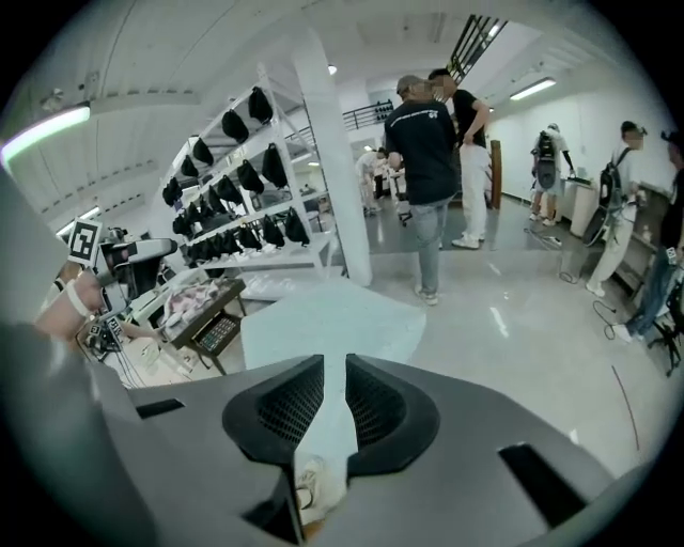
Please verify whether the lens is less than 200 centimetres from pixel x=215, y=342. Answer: yes
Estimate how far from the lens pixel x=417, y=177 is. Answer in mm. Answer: 829 millimetres
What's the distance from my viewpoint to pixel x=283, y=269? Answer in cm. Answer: 231.7 centimetres
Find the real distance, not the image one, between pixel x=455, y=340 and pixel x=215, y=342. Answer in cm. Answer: 178.3 centimetres
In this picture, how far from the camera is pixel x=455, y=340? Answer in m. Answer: 0.942 metres
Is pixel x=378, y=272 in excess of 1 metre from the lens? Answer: yes
